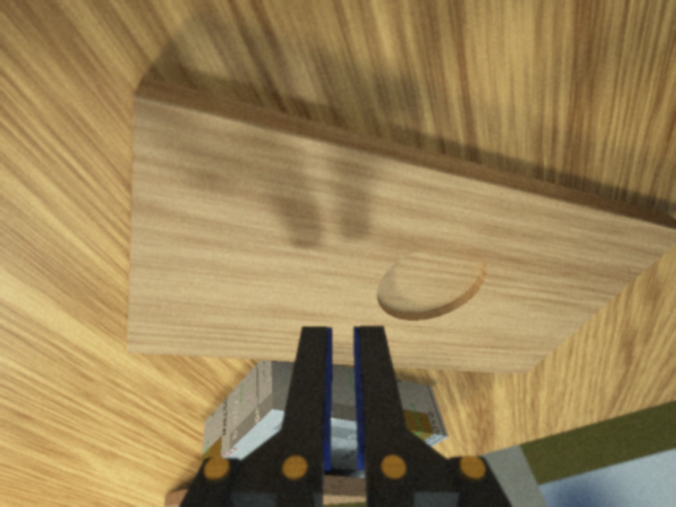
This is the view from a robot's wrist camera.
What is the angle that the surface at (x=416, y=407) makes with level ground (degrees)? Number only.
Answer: 90
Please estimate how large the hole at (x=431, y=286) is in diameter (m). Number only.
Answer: 0.044
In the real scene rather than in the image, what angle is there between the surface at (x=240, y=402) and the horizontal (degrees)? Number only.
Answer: 90
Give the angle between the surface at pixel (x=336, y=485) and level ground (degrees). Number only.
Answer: 75
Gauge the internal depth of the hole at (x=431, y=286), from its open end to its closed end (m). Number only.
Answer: 0.004
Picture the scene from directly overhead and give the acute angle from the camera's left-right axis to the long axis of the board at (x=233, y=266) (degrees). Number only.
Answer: 20
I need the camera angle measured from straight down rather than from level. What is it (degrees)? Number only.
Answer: 45
